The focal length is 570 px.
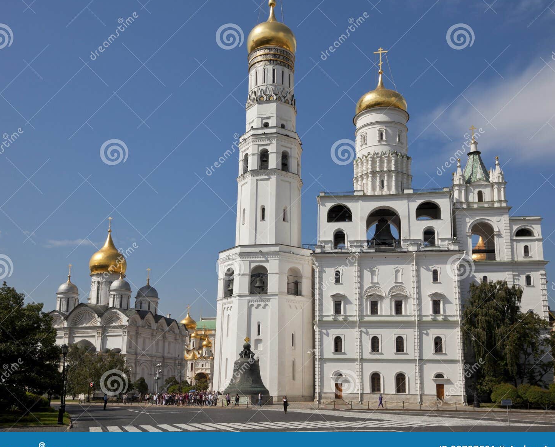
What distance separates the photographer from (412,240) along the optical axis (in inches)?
1681

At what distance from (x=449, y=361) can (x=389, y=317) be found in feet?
16.3

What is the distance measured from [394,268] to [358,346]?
20.5 ft

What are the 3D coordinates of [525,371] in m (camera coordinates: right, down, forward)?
(16.71, 9.99, 38.29)

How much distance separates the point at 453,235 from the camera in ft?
146

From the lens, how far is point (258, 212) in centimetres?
4634

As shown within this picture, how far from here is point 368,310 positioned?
1638 inches

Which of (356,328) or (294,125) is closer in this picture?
(356,328)

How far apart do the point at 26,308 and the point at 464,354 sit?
1141 inches

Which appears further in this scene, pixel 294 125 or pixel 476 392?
pixel 294 125

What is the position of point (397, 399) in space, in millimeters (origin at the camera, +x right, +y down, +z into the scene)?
(8263, 12143, 39336)

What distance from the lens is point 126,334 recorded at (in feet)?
218

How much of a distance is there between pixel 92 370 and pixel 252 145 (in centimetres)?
2430

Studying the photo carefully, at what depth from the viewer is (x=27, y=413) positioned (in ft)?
85.4

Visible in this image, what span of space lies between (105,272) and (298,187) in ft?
117

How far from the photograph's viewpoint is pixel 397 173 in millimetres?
47176

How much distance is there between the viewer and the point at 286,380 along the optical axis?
42716 millimetres

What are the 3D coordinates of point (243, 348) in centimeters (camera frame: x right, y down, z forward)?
(-239, 892, 4097)

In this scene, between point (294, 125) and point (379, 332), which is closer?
point (379, 332)

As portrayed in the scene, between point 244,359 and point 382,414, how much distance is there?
12.1 meters

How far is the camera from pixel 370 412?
107 ft
